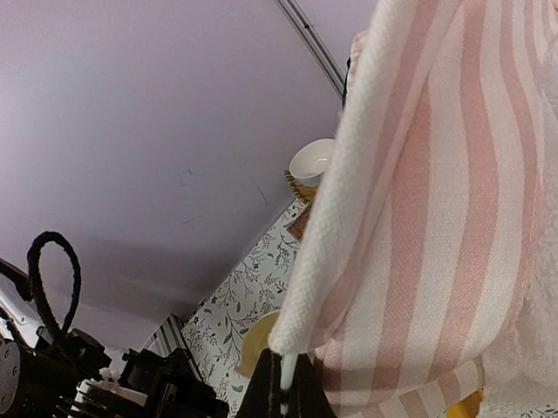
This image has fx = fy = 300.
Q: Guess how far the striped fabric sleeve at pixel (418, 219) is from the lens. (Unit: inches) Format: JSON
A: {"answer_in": 3.8}
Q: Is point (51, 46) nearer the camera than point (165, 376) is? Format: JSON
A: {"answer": false}
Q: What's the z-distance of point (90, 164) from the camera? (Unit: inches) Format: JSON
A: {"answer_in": 19.6}
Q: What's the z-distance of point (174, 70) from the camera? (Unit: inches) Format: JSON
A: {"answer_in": 21.1}
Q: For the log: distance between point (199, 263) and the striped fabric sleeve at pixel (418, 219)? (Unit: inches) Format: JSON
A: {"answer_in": 25.6}
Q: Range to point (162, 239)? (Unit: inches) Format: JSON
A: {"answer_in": 24.5}
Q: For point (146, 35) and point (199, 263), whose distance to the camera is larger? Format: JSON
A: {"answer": "point (199, 263)"}
